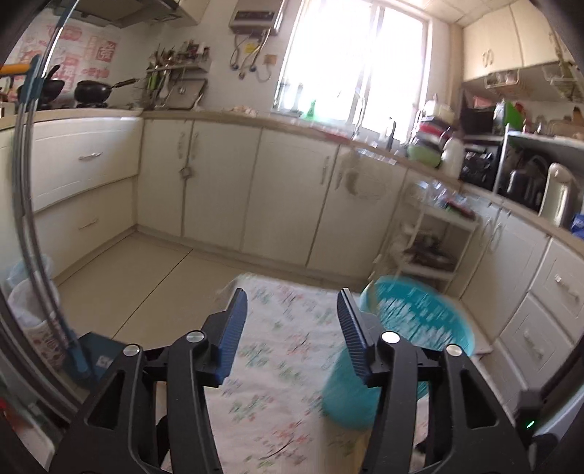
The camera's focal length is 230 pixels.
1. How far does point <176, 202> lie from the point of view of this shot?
Maybe 1120 millimetres.
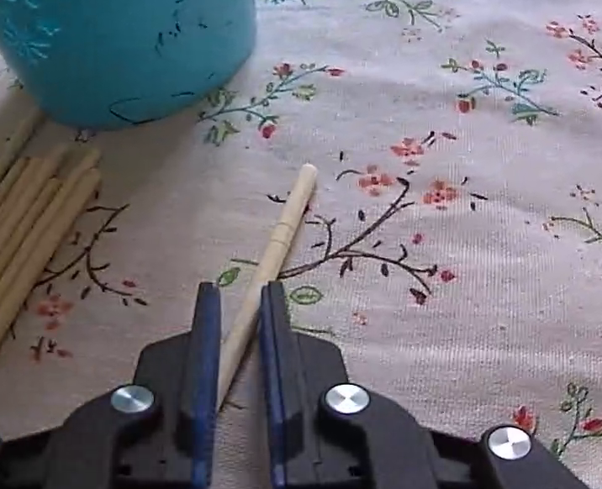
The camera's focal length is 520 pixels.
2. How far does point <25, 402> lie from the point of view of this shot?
Maybe 121 millimetres.
